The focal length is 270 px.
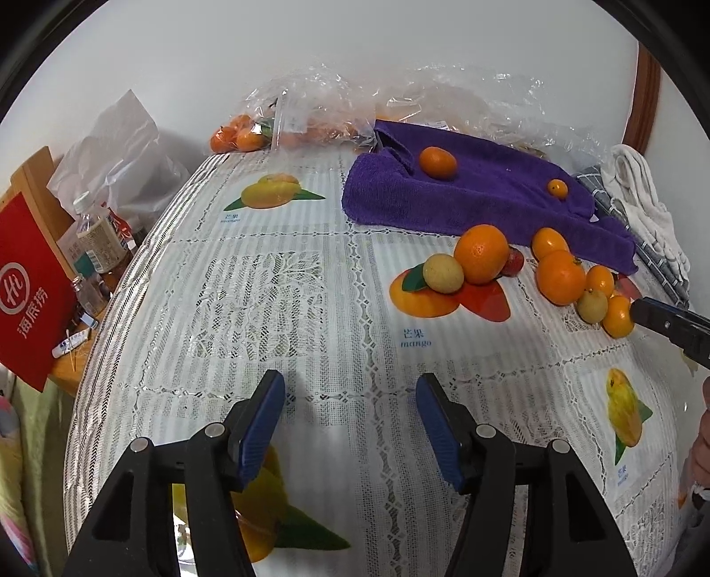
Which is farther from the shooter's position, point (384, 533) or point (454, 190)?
point (454, 190)

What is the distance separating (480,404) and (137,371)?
0.18 meters

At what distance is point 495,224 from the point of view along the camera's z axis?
19.0cm

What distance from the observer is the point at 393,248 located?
0.18 metres

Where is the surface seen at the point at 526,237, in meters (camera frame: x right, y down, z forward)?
(0.153, -0.061, 0.195)

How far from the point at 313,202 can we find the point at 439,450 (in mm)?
205

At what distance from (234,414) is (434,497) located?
0.282 feet

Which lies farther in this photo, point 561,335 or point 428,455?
point 561,335

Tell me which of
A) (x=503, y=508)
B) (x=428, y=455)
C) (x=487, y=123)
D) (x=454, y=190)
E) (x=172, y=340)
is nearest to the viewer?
(x=503, y=508)

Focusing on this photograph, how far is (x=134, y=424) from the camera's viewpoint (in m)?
0.10

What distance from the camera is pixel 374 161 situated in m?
0.18

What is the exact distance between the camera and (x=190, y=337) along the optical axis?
0.431ft

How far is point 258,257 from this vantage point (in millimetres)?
172

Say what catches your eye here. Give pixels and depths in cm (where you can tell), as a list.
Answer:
- counter [266, 284]: 15.8 cm
- red paper bag [27, 293]
- plastic bottle [100, 244]

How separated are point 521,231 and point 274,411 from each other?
0.22 meters

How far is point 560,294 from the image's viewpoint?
0.15 meters

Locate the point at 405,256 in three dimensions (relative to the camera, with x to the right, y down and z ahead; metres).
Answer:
(0.037, -0.035, 0.180)

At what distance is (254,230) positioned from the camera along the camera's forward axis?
19.1 centimetres
